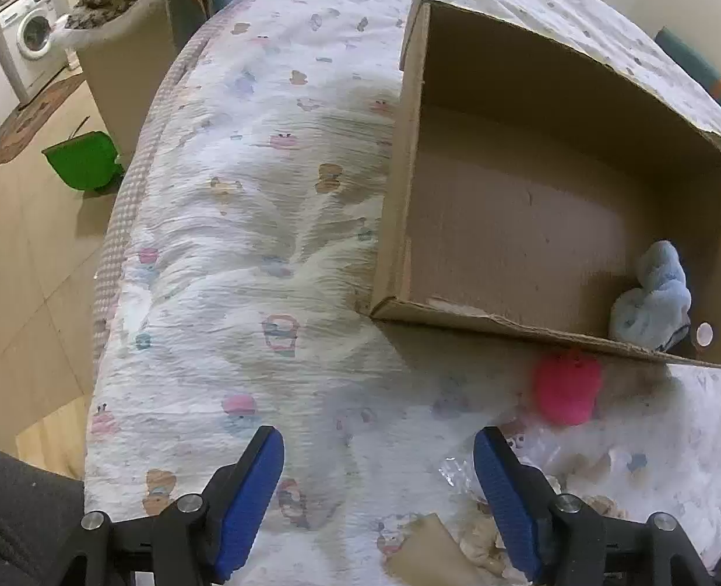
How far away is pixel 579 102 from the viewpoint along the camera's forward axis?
0.202 meters

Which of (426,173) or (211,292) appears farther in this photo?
(426,173)

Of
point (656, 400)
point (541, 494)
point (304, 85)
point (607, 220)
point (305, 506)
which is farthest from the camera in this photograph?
point (304, 85)

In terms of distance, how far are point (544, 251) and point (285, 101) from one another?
0.260 meters

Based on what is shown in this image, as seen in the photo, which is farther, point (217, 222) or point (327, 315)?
point (217, 222)

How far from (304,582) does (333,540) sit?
3.0cm

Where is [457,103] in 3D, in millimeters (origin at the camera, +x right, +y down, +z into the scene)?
(73, -151, 247)

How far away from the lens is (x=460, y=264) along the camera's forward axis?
237mm

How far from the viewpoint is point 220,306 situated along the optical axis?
7.93 inches

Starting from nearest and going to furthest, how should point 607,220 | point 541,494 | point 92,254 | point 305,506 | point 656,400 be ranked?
point 541,494, point 305,506, point 656,400, point 607,220, point 92,254

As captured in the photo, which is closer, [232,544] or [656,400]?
[232,544]

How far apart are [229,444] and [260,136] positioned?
0.762 ft

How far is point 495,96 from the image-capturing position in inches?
8.96

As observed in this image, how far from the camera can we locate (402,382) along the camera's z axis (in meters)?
0.195

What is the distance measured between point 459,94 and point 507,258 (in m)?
0.130

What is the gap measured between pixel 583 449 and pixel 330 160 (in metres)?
0.282

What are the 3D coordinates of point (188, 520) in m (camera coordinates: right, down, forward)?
(-0.044, 0.054, 0.068)

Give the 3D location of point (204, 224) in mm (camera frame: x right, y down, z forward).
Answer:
(-108, -50, 231)

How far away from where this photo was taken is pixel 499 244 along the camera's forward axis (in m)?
0.242

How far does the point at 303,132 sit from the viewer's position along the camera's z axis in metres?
0.281

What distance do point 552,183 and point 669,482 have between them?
0.846 ft

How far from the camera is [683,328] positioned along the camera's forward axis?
203 mm

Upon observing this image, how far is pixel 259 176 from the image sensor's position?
25.4cm
